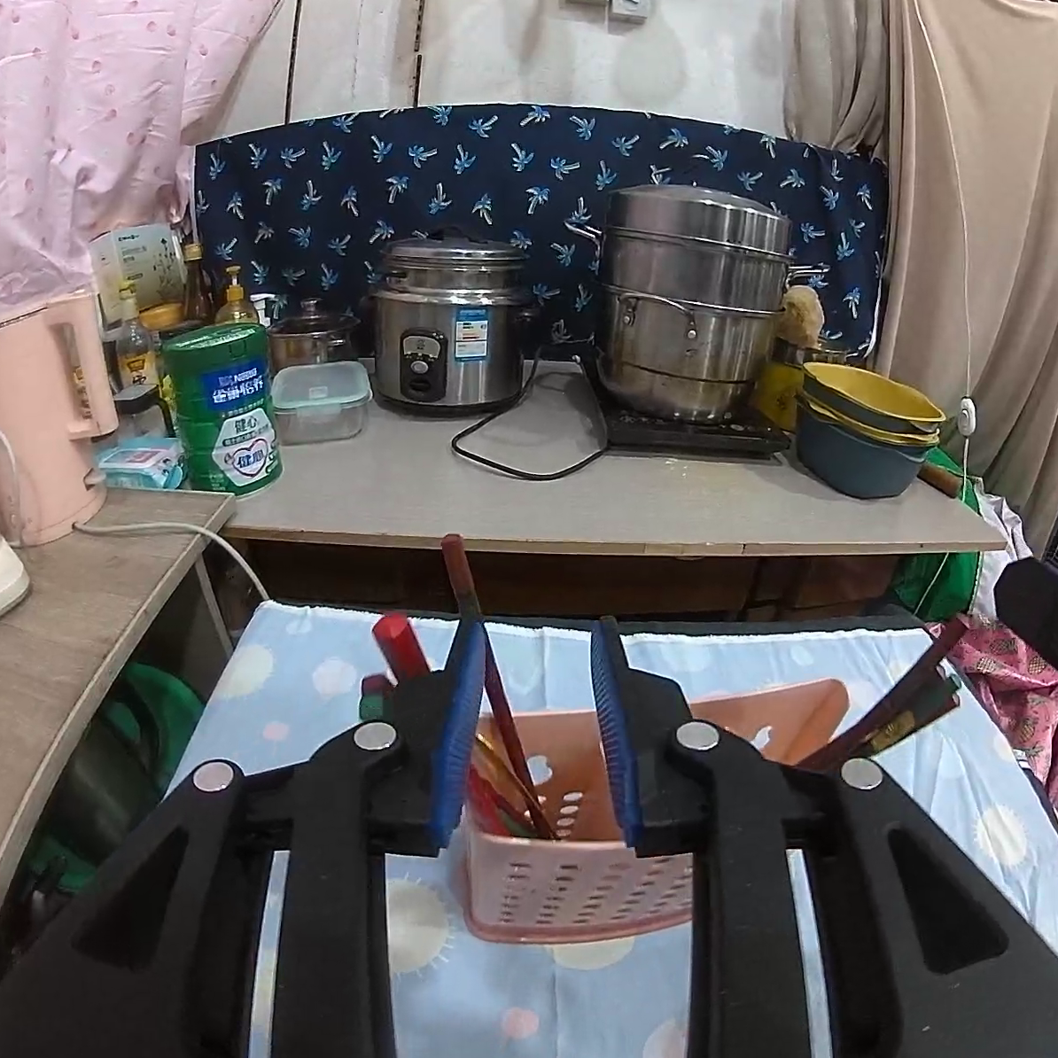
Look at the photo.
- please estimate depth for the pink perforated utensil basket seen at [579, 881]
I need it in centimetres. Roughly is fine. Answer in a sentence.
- Along the camera's viewing axis, the pink perforated utensil basket seen at [579, 881] is 18 centimetres out.
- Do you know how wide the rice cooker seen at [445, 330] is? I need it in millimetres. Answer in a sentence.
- The real-world width of the rice cooker seen at [445, 330] is close to 218 millimetres.
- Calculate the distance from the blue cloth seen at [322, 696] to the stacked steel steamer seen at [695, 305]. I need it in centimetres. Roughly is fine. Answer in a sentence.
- Measured in 3D, the distance from the blue cloth seen at [322, 696] to the stacked steel steamer seen at [695, 305] is 60 centimetres.
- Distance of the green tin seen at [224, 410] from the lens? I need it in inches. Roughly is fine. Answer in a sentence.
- The camera is separated from the green tin seen at [224, 410] by 21 inches.
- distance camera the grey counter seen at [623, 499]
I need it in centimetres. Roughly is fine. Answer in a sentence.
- The depth of the grey counter seen at [623, 499] is 63 centimetres.
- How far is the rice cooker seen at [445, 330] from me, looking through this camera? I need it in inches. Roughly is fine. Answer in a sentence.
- The depth of the rice cooker seen at [445, 330] is 29 inches.
